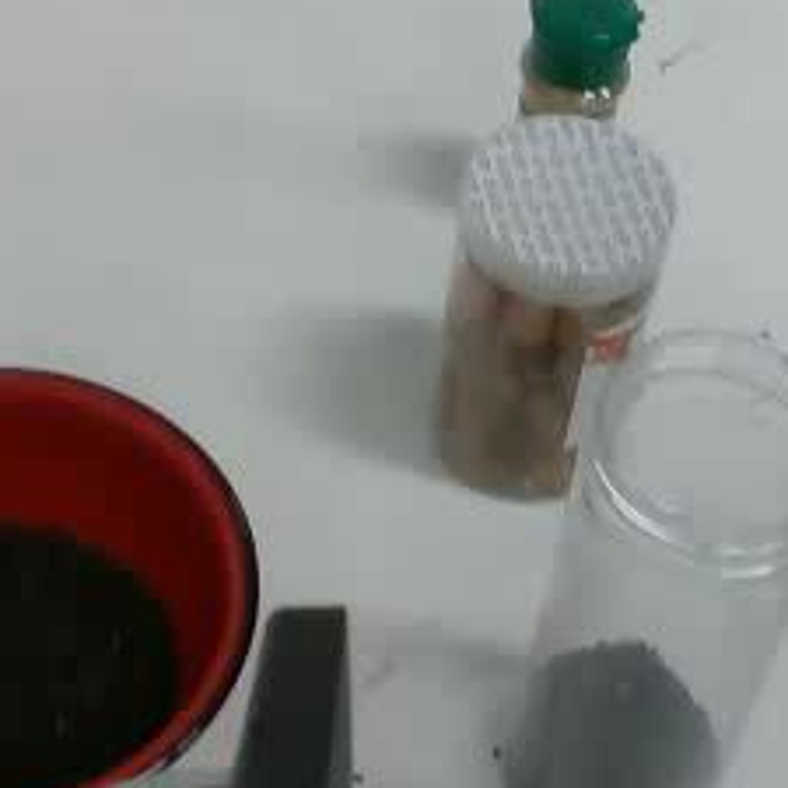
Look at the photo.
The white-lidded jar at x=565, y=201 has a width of 5.7 centimetres.
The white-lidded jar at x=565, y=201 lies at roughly 62.4 centimetres from the camera.
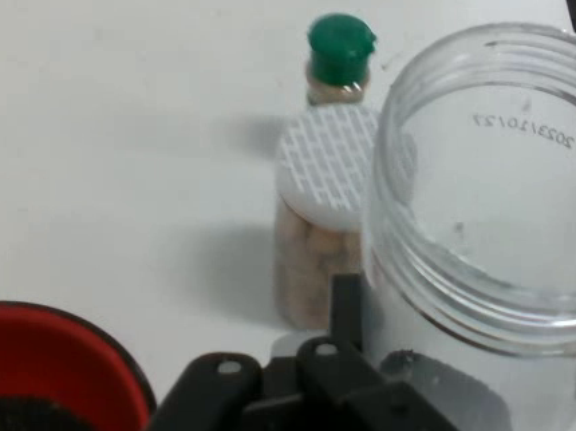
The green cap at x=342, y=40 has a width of 3.4 centimetres.
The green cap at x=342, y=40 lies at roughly 43.8 centimetres from the camera.
